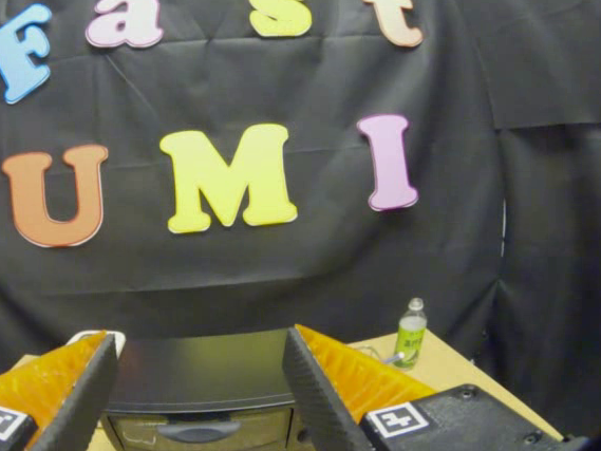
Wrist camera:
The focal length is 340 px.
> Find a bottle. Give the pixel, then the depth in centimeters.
(411,334), 68.1 centimetres
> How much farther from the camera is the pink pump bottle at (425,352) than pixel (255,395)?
I can't tell, because I don't see any pink pump bottle.
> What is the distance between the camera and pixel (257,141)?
About 90.9 centimetres
